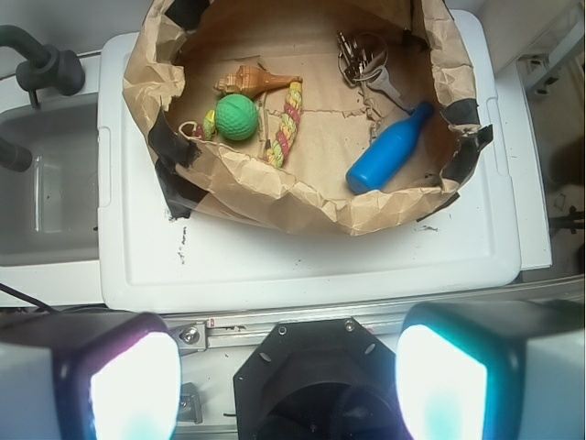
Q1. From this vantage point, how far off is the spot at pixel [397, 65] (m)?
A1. ~0.295 meters.

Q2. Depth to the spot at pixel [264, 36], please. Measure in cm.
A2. ~29.6 centimeters.

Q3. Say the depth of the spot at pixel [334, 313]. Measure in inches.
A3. ~11.6 inches.

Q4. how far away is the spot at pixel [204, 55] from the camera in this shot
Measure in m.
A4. ~0.301 meters.

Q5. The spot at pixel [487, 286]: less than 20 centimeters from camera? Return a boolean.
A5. False

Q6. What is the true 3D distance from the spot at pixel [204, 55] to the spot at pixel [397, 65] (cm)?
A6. ~19.6 centimeters.

